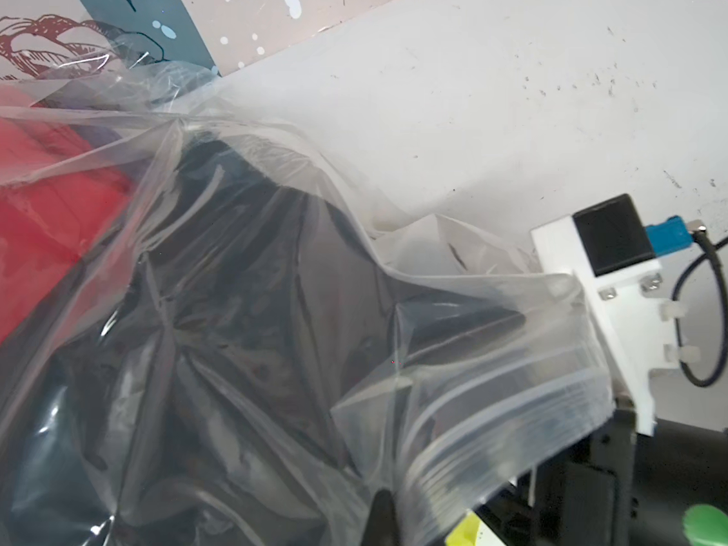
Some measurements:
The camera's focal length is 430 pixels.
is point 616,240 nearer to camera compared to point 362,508 Yes.
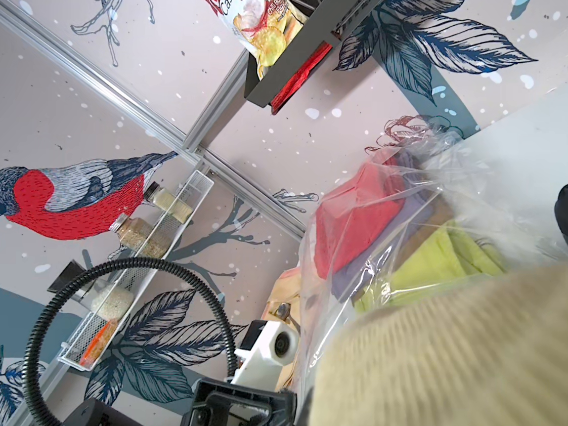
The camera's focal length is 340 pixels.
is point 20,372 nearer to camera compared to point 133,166 Yes.
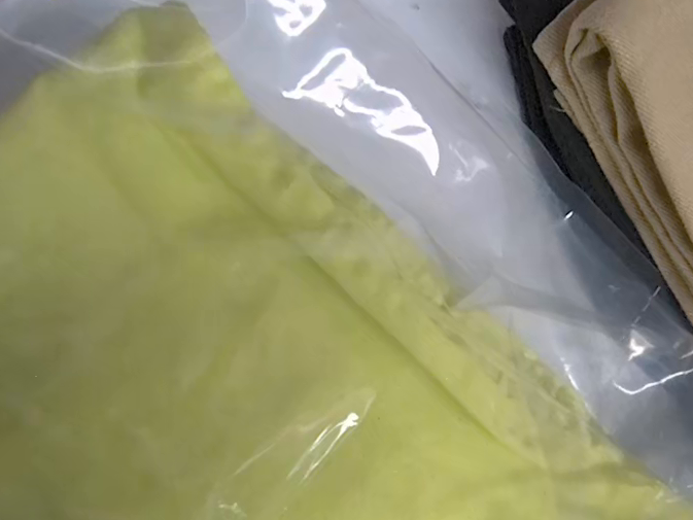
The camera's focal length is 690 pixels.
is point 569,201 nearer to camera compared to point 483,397 No.
